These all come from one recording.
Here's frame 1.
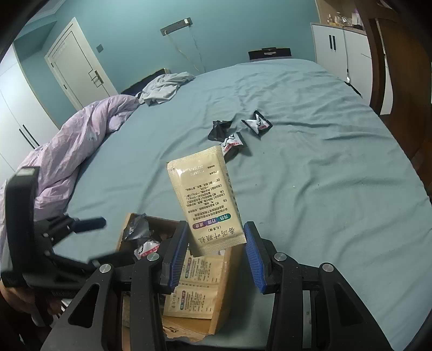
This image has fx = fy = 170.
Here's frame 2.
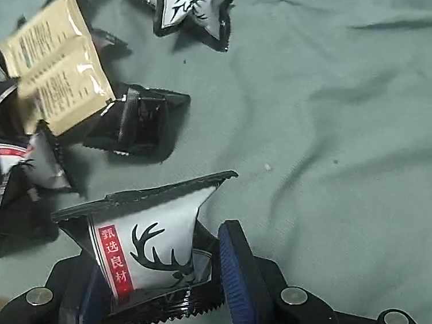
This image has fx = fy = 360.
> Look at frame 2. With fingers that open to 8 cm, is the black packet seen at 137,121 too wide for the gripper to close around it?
no
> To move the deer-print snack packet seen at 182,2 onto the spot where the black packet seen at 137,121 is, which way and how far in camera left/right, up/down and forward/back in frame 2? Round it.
left 3 cm; down 9 cm; back 3 cm
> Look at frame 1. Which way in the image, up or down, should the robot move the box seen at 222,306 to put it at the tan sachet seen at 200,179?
up
